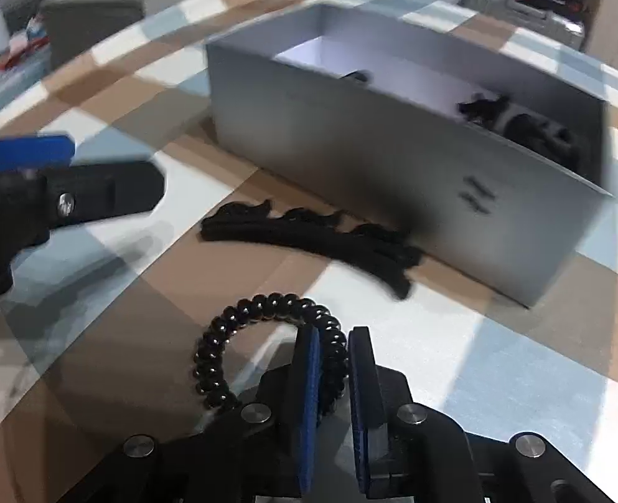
Q1. How far is the surface at (30, 235) from where the picture was taken? Tell me briefly.
A1. Approximately 7.9 cm.

Q2. Compare the depth of the surface at (123, 321) and the surface at (435, 46). Which is farther? Tell me briefly.
A2. The surface at (435, 46) is the more distant one.

Q3. what depth is the surface at (171, 355) at
Tell me briefly.
A3. I'd say 13.1 cm.

Q4. Please compare the surface at (383, 225) and the surface at (215, 328) and say which is nearer to the camera. Tell me briefly.
A4. It looks like the surface at (215, 328) is nearer.

Q5. Please tell me the depth of the surface at (400, 305) as seen from the camera. Tell me briefly.
A5. I'd estimate 14.4 cm.

Q6. So how far is the surface at (30, 235) from the surface at (435, 46)? Tell me briefly.
A6. I get 20.7 cm.

Q7. Roughly how far is the surface at (171, 355) from the surface at (400, 305) in the actual scene? Tell me briefly.
A7. roughly 8.8 cm

